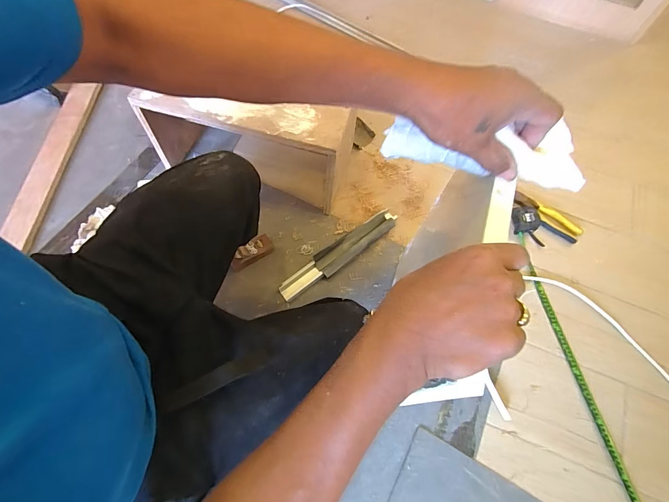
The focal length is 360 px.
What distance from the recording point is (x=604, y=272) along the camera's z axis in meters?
0.912

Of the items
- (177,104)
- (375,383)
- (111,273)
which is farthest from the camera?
(177,104)

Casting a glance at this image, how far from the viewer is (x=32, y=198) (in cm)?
85.3

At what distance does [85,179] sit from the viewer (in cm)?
89.2

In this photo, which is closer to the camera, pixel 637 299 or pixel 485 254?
pixel 485 254

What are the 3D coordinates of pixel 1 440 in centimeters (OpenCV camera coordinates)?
(-18.2, 10.3, 19.3)

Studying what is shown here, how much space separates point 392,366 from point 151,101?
738mm

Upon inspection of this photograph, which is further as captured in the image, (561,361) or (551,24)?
(551,24)

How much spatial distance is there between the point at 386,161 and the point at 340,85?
0.732 m

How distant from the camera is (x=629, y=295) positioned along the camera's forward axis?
88.4cm

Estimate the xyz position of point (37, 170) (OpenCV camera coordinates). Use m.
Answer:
(-0.742, -0.202, 0.883)

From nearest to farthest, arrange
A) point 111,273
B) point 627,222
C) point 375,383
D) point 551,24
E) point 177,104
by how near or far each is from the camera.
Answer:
point 375,383 → point 111,273 → point 177,104 → point 627,222 → point 551,24

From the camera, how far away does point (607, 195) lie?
3.323ft

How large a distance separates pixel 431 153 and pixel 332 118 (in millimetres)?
440

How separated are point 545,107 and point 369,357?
0.247 m

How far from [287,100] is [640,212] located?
3.592ft

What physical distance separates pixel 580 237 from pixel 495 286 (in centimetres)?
88.1

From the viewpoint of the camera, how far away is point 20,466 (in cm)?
19.8

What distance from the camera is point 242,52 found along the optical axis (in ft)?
0.909

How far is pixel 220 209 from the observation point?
1.827 feet

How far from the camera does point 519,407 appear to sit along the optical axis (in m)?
0.759

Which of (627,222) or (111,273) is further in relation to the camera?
(627,222)

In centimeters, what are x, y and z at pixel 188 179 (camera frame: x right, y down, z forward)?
(-23.2, -11.4, 56.4)
